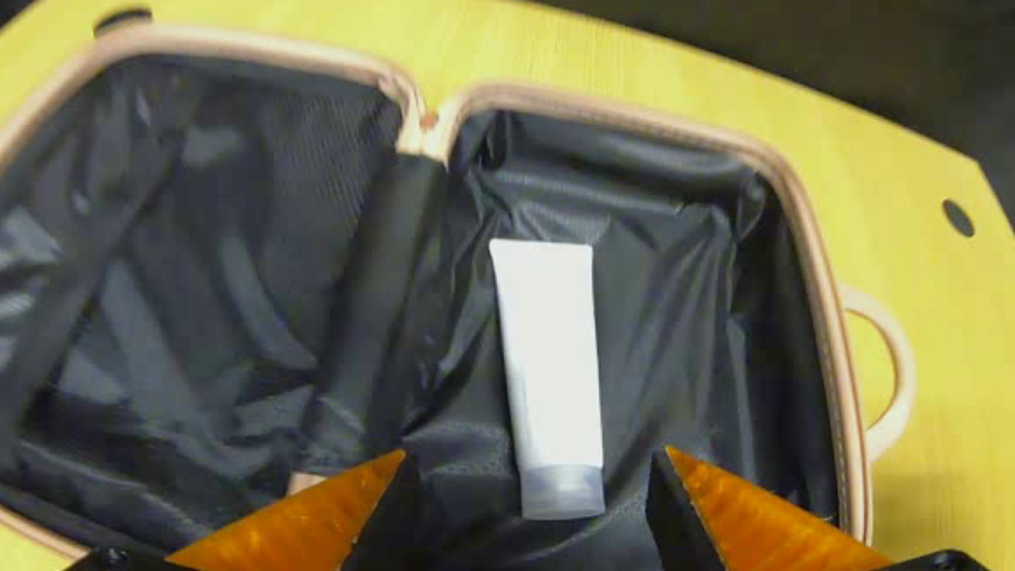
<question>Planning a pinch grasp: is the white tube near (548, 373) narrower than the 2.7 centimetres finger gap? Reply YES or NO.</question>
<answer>NO</answer>
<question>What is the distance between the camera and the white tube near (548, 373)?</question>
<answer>Approximately 25.4 centimetres</answer>
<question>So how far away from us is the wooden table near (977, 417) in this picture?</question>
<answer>Approximately 34.5 centimetres</answer>
